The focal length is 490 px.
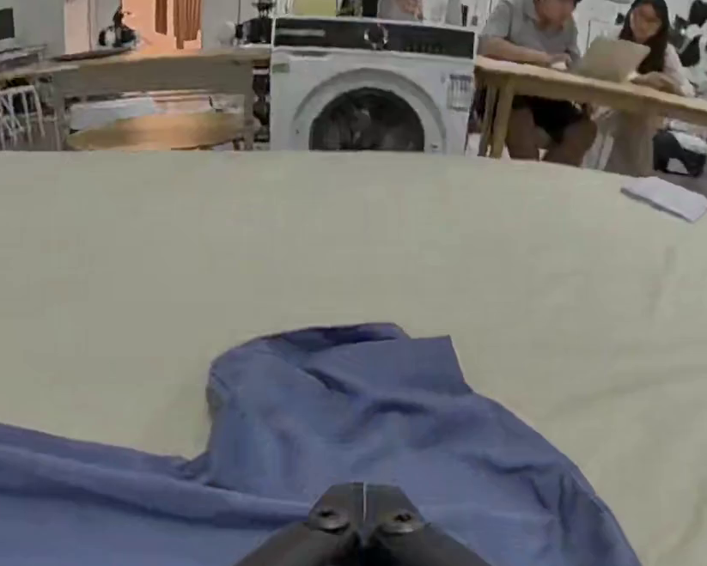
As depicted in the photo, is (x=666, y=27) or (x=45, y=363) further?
(x=666, y=27)

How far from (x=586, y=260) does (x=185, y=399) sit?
0.462m

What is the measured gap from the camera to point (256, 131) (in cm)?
164.2

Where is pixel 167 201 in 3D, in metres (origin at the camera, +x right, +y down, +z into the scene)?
(-0.260, -0.113, 0.643)

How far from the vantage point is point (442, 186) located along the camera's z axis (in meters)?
0.755

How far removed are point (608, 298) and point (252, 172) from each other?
57.3 cm

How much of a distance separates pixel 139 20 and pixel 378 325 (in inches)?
265.71

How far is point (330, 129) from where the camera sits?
1388 millimetres

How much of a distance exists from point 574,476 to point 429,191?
1.766 ft

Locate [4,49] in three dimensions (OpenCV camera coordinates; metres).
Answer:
(-3.860, -2.546, 4.087)

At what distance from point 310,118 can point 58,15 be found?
5347 mm

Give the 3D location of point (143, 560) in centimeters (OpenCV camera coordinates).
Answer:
(-10.5, 13.8, 20.4)

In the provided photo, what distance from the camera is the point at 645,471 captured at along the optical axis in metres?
0.264

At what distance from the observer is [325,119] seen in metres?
1.370

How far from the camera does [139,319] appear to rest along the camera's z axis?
0.386 meters

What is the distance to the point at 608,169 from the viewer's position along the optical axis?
6.789 feet

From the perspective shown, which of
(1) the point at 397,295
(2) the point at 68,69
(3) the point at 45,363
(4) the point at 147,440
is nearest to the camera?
(4) the point at 147,440

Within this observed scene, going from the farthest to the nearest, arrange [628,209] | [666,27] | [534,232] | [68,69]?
[666,27], [68,69], [628,209], [534,232]

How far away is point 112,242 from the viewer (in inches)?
20.23

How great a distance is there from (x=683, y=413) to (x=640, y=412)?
4.1 cm

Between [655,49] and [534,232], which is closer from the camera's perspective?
[534,232]

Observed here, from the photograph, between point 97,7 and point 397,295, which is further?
point 97,7

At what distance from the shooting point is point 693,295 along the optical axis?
1.563 ft
